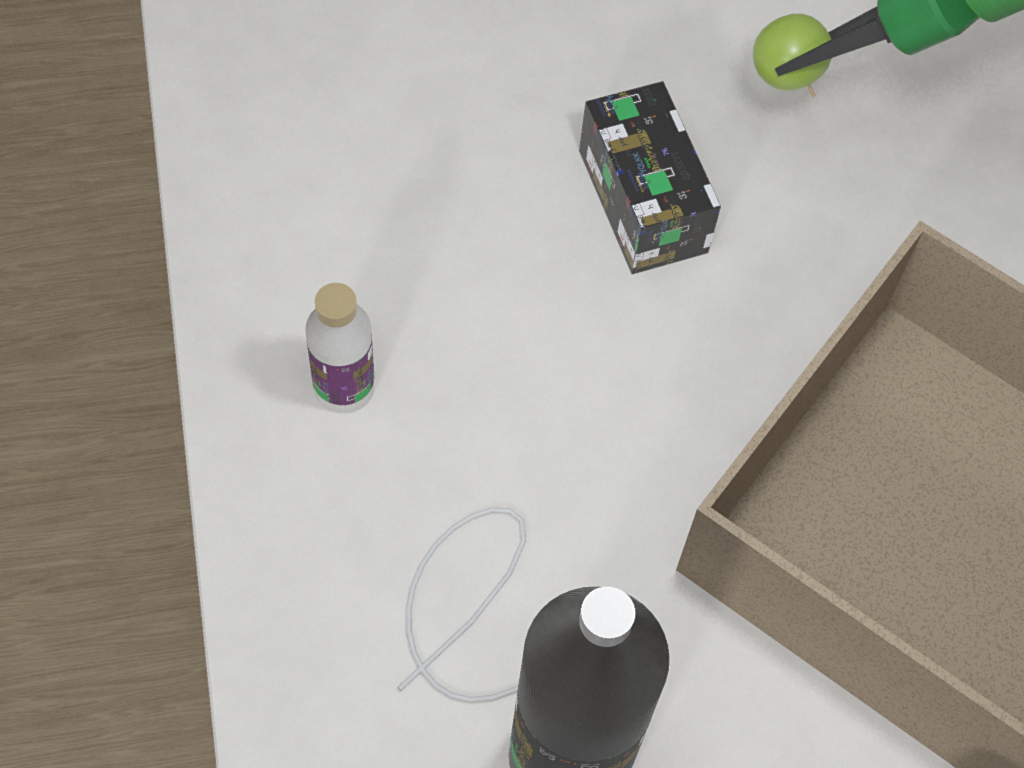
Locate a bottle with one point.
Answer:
(340, 350)

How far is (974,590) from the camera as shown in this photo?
1338 millimetres

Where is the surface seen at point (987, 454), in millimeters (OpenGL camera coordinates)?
(372, -55, -1389)

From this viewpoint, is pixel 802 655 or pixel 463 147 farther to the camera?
pixel 463 147

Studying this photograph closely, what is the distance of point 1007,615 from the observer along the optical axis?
1330mm

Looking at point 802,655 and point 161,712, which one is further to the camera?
point 161,712

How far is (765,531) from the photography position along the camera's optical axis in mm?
1353

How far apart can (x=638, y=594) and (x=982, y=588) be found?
0.26m

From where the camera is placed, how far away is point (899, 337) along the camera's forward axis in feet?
4.70

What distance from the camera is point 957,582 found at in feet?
4.40

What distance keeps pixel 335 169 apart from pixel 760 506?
453 millimetres

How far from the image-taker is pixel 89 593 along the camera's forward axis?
2.17 m

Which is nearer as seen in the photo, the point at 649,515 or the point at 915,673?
the point at 915,673

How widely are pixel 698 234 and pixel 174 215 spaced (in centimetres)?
42.9

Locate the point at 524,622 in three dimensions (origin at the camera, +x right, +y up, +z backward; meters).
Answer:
(0.009, -0.177, -1.316)

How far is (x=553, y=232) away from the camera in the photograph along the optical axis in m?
1.47

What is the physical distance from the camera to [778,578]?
4.039ft

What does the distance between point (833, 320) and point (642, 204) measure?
7.37 inches
